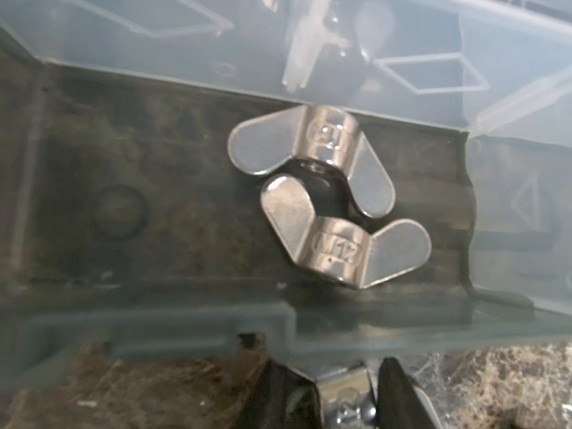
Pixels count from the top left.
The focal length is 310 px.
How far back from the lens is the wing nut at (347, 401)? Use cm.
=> 8.4 centimetres.
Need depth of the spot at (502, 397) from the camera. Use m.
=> 0.113 metres.
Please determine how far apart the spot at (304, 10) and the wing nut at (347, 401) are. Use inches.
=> 3.5 inches.
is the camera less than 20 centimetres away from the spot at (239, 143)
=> Yes.
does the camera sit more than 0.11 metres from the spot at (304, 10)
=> No.
